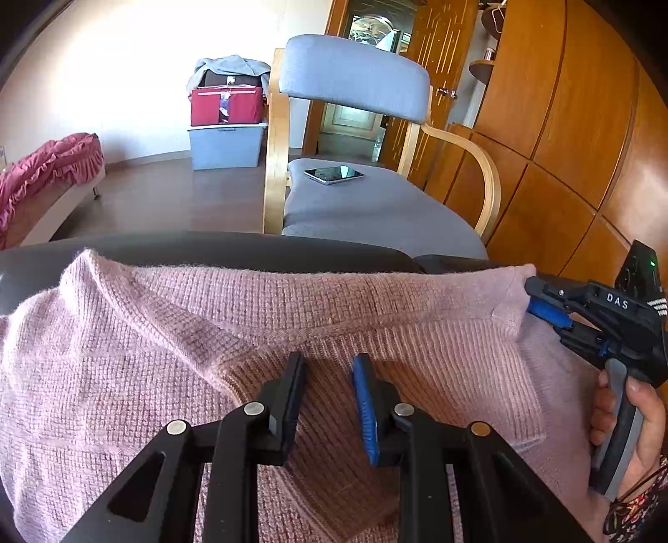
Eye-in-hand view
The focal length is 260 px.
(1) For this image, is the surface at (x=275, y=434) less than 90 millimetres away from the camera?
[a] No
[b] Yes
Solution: b
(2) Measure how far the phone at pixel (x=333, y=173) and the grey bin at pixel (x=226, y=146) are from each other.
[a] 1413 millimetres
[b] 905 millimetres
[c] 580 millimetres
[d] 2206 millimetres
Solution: a
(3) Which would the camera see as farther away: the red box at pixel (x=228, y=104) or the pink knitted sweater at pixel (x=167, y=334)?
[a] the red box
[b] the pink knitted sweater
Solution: a
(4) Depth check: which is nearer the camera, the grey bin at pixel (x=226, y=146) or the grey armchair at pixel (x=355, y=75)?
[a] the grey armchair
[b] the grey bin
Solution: a
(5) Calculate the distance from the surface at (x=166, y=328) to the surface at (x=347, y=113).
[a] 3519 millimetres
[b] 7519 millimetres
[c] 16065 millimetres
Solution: a
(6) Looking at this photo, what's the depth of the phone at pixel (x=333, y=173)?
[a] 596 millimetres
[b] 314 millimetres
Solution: a
